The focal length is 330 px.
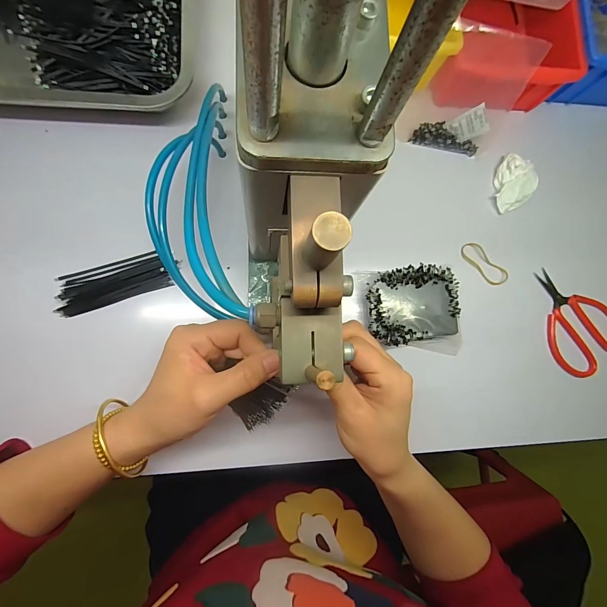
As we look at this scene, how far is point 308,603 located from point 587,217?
59.9 cm

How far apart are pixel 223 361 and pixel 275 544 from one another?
184 millimetres

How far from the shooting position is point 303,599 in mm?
229

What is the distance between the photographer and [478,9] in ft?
1.279

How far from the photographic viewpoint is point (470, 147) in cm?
35.1

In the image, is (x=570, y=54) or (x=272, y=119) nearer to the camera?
(x=272, y=119)

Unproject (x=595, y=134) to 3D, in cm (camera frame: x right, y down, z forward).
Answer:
(41.0, -23.8, 45.9)

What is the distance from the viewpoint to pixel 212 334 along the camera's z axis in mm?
221

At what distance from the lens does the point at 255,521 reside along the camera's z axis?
0.320 meters

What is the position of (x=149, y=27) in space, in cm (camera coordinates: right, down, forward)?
(-13.1, -23.4, 27.7)

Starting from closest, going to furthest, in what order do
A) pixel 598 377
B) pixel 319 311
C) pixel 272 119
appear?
pixel 272 119 < pixel 319 311 < pixel 598 377

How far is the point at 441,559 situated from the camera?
0.951 feet

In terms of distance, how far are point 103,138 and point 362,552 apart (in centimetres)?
72.4

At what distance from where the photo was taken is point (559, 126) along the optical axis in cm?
50.1

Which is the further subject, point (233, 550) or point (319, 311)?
point (233, 550)

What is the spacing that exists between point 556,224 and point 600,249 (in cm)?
8.3

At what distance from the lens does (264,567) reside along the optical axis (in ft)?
0.836

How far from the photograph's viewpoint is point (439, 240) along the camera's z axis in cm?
46.1

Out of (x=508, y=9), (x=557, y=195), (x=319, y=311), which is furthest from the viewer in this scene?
(x=557, y=195)

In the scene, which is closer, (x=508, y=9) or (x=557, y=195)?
(x=508, y=9)

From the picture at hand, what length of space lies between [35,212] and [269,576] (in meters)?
0.619

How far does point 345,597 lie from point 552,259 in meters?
0.577

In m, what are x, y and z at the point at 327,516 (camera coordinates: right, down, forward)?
(0.028, 0.250, 0.383)
